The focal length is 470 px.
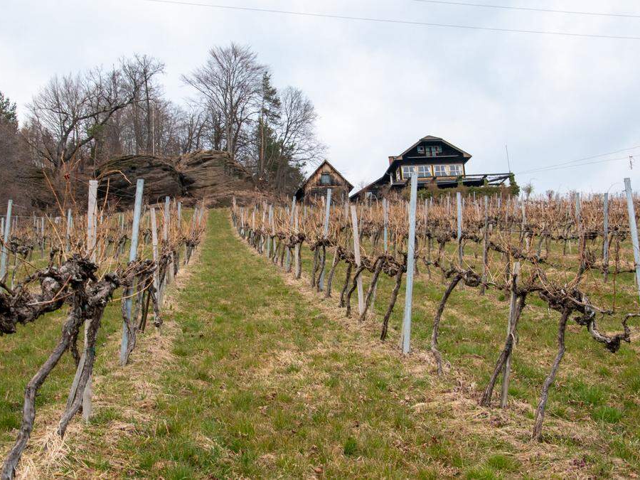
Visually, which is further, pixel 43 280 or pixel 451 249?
pixel 451 249

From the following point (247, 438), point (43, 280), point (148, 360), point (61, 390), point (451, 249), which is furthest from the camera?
point (451, 249)

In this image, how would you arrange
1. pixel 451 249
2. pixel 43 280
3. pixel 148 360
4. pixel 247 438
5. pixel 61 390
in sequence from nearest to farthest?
pixel 43 280
pixel 247 438
pixel 61 390
pixel 148 360
pixel 451 249

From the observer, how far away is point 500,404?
5.00 m

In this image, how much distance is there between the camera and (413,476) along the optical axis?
3.77 meters

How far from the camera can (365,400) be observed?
5234mm

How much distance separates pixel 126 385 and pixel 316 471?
265 cm

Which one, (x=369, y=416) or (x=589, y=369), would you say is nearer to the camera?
(x=369, y=416)

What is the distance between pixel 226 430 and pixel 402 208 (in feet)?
46.4

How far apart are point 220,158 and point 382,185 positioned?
15.5m

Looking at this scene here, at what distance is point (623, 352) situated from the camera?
703cm

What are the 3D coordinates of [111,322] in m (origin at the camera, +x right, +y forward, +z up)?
(-3.88, 8.50, -1.53)

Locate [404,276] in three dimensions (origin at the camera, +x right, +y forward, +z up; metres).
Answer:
(2.50, 14.34, -1.08)

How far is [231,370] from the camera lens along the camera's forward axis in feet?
19.9

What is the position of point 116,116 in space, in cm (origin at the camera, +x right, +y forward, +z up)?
(-1850, 4175, 1121)

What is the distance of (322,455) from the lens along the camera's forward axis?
4044 mm

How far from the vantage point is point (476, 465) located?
12.8 feet

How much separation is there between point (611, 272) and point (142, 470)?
1293cm

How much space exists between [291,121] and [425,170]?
47.6ft

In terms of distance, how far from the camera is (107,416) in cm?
441

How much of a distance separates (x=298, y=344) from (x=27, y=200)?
29.5m

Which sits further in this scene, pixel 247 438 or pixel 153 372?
pixel 153 372

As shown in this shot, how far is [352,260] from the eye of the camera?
990 centimetres
